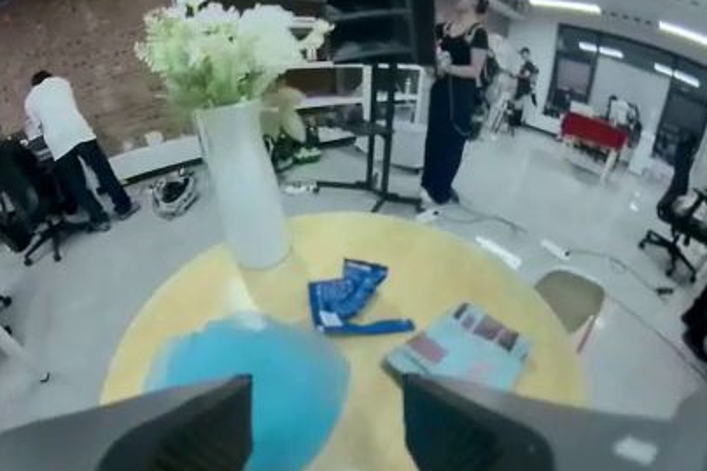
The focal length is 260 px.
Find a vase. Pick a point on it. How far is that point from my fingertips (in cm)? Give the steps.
Where the fingertips would meet: pixel (340, 367), depth ≈ 11.0 cm
Vase: pixel (244, 182), depth ≈ 31.9 cm
Ahead = object depth − fingertip depth = 31.9 − 11.0 = 20.9 cm
Right of the fingertips ≈ -10.7 cm
Down from the fingertips ≈ -13.3 cm
Distance = √(ahead² + right² + down²) = √(20.9² + (-10.7)² + (-13.3)²) = 27.0 cm
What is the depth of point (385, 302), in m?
0.345
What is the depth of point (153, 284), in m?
1.390
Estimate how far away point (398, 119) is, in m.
3.445
